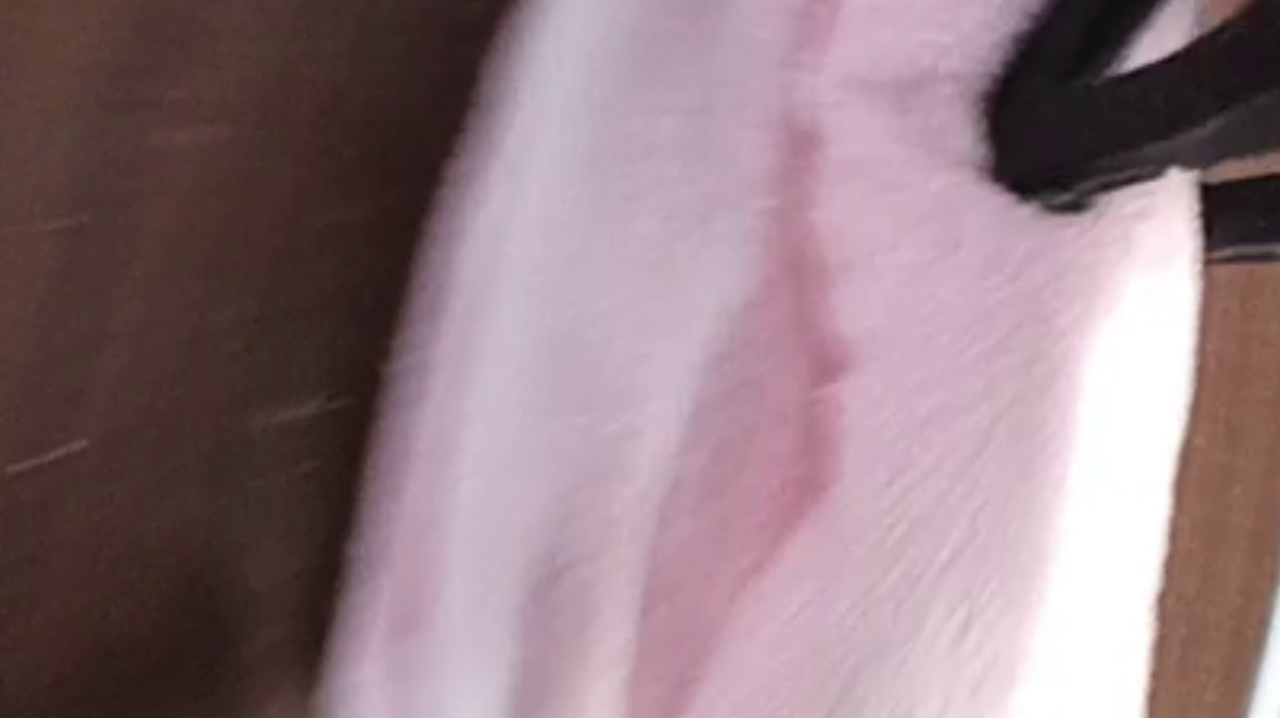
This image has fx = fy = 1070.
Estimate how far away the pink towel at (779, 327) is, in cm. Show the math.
Actual size: about 10.3 cm
Edge pixels: (422, 263), (1185, 401)
Apparent size = sqrt((1185 - 422)^2 + (401 - 263)^2) = 775 px
Depth = focal length * actual size / apparent size = 1070 * 10.3 / 775 = 14.2 cm
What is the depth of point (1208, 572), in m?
0.210
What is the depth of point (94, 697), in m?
0.111
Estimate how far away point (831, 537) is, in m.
0.118
